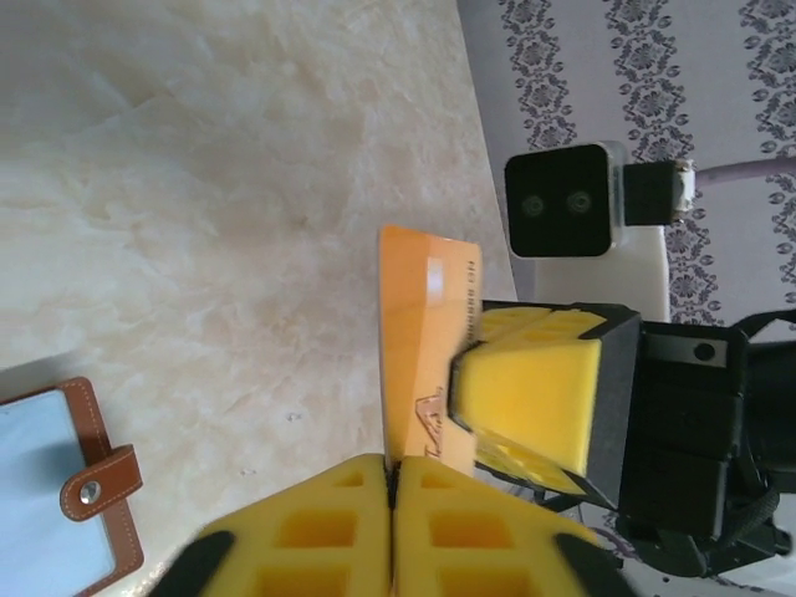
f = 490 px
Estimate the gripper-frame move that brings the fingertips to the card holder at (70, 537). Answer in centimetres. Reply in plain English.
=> The hand-frame displacement from the fingertips to the card holder at (70, 537) is 15.3 cm left, 12.8 cm down and 8.6 cm forward.
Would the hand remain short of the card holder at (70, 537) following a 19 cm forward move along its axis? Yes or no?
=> No.
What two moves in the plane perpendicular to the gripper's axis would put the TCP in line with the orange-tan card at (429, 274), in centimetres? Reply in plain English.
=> To center the orange-tan card at (429, 274) on the tool axis, the gripper moves 0.8 cm right and 2.9 cm up.
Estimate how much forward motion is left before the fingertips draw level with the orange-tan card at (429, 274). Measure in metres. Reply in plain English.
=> For the fingertips to be even with the orange-tan card at (429, 274), the arm must advance 0.032 m.
